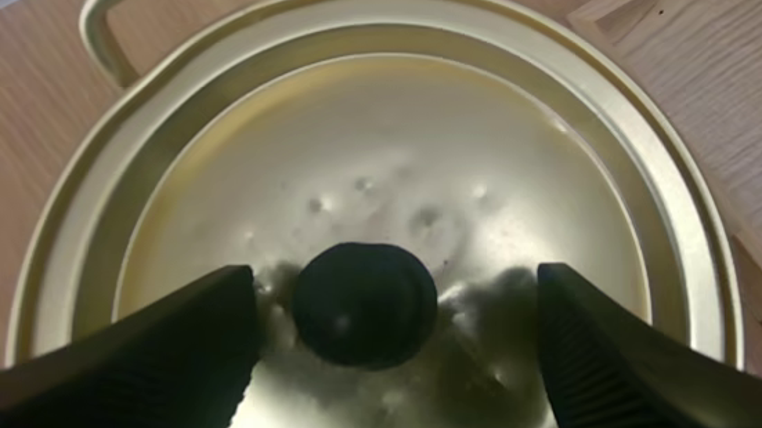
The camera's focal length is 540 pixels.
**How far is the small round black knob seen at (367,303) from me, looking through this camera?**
Approximately 10.1 cm.

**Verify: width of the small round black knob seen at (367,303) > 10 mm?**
Yep

